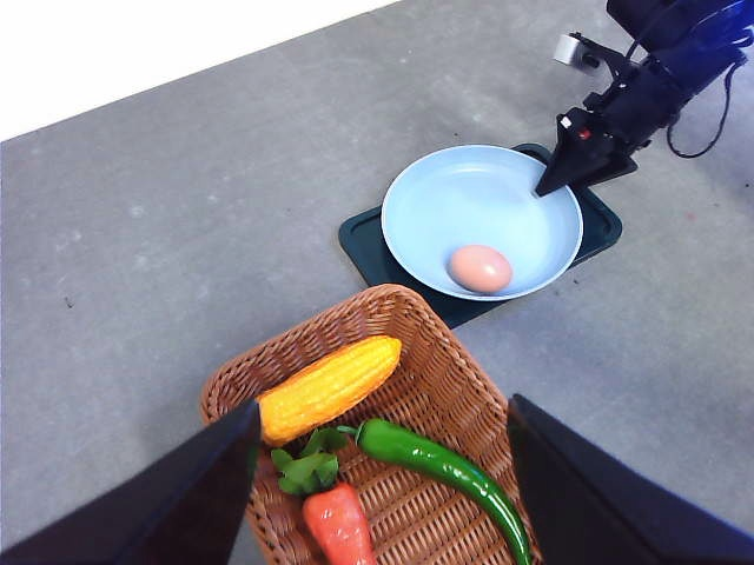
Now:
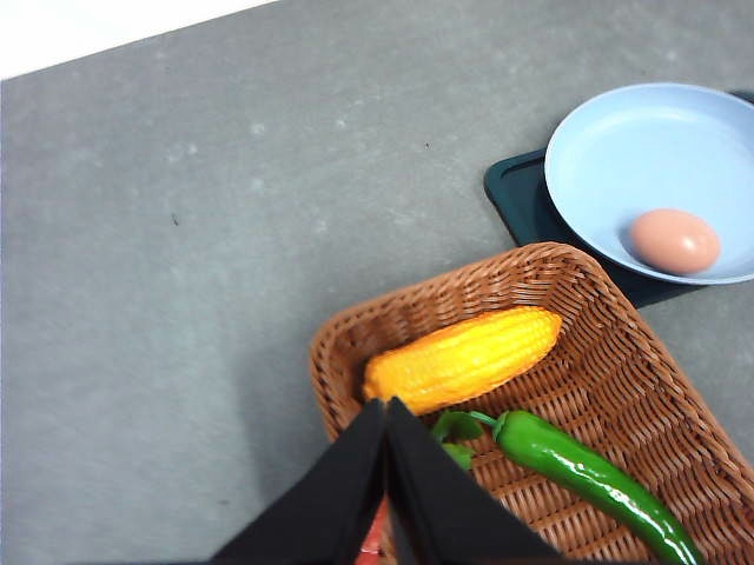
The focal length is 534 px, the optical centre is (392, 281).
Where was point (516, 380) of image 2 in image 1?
[374, 395]
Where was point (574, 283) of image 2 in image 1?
[406, 313]
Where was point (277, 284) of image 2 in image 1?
[169, 347]
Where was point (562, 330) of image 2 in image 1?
[404, 350]
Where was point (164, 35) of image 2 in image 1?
[37, 132]
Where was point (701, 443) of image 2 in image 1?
[499, 419]
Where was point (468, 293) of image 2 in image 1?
[327, 333]
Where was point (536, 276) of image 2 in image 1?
[378, 311]
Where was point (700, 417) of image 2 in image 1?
[495, 400]
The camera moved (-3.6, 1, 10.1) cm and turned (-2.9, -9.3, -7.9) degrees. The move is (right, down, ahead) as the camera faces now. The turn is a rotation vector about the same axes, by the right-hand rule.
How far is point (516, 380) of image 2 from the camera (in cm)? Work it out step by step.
Match in image 1: (374, 395)
Lens distortion: small
With the camera's turn undone = (374, 395) rotated by (2.9, 9.3, 7.9) degrees = (447, 370)
Shift in x = 447 - 516 = -69 px
Pixels from centre = 447 - 392 = 55 px
Depth = (focal length * move right - pixels from centre * move ahead) / shift = (534 * (-3.6) - 55 * 10.1) / (-69) = (-1922.4 - 555.5) / (-69) = -2477.9 / (-69) = 35.9 cm
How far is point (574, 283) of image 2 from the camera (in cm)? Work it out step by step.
Match in image 1: (406, 313)
Lens distortion: small
With the camera's turn undone = (406, 313) rotated by (2.9, 9.3, 7.9) degrees = (491, 294)
Shift in x = 491 - 574 = -83 px
Pixels from centre = 491 - 392 = 99 px
Depth = (focal length * move right - pixels from centre * move ahead) / shift = (534 * (-3.6) - 99 * 10.1) / (-83) = (-1922.4 - 999.9) / (-83) = -2922.3 / (-83) = 35.2 cm
